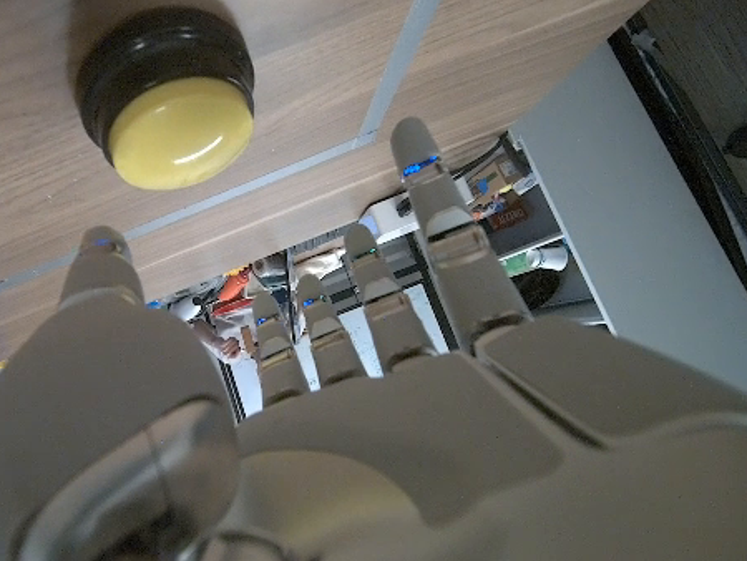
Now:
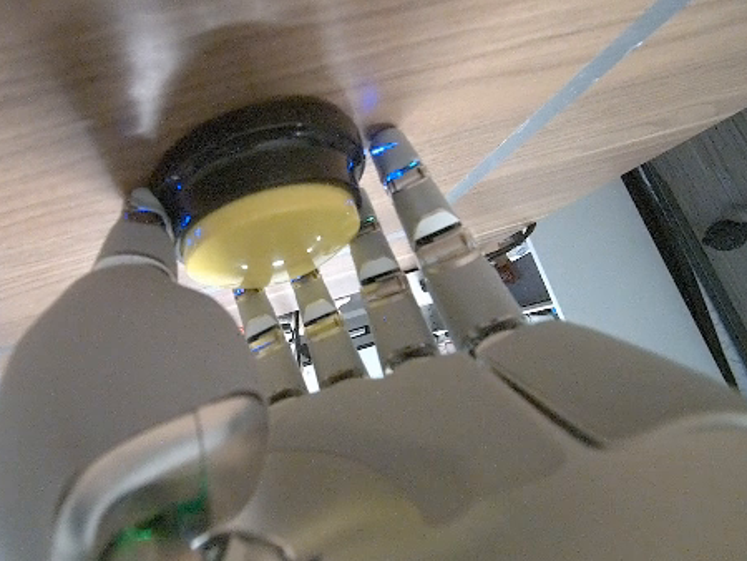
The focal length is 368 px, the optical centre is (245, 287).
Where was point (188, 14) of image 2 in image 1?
out of view
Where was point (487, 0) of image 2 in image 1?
out of view
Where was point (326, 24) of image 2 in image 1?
out of view
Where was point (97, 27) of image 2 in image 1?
out of view
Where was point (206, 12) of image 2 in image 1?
out of view
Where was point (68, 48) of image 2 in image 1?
out of view
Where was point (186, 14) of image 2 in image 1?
out of view
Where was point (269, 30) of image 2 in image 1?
out of view
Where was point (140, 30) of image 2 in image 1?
out of view
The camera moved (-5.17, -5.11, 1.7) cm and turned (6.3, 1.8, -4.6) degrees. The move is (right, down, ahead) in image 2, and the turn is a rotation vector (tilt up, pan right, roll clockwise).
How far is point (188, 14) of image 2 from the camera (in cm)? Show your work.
In image 1: out of view, so can't triangulate
Depth ~ 6.9 cm
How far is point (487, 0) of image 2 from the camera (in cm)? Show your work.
In image 1: out of view, so can't triangulate
Depth ~ 8.6 cm
